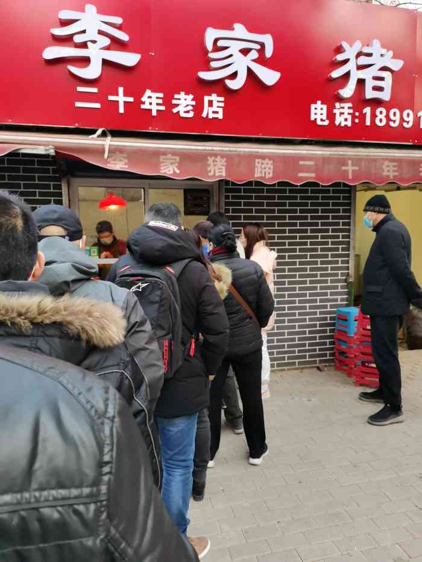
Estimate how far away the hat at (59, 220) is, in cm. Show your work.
Endpoints: (33, 214), (82, 227)
Real span ≈ 18.7 cm
Span in the image = √((82 - 33)² + (227 - 214)²) = 51 px
Focal length ≈ 440 px
Depth = focal length · real span / span in the image = 440 · 18.7 / 51 = 161.3 cm
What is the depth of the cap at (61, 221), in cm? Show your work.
Endpoints: (33, 214), (82, 227)
Real span ≈ 18.7 cm
Span in the image = √((82 - 33)² + (227 - 214)²) = 51 px
Depth = focal length · real span / span in the image = 440 · 18.7 / 51 = 161.3 cm
